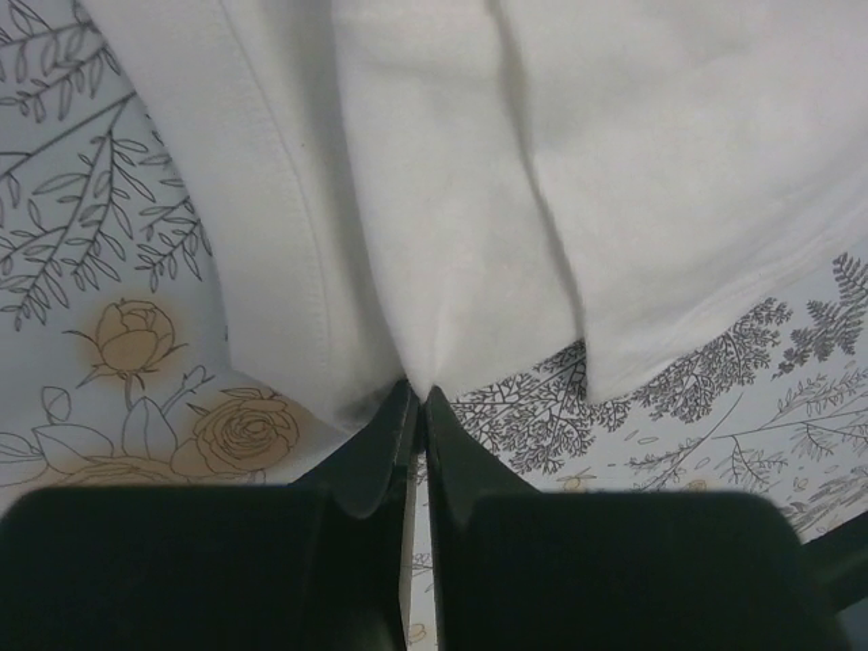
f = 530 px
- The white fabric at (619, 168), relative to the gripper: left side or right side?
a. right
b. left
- a
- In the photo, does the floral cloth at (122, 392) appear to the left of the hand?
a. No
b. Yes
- b
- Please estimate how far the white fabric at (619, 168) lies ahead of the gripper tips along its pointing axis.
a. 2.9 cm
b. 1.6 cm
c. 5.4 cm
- a
